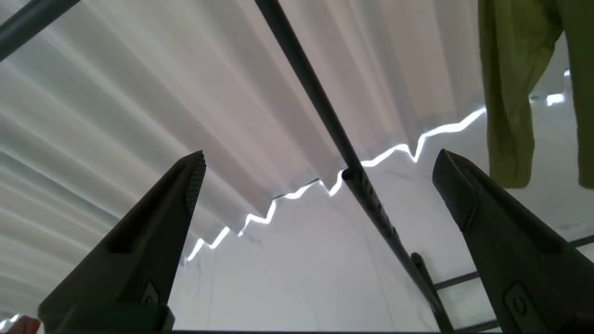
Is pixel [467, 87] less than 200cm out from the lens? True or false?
true
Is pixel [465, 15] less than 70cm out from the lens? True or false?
false
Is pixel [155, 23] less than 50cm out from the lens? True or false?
false
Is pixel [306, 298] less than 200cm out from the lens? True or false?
true
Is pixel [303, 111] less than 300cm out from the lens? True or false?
true
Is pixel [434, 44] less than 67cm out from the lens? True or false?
false
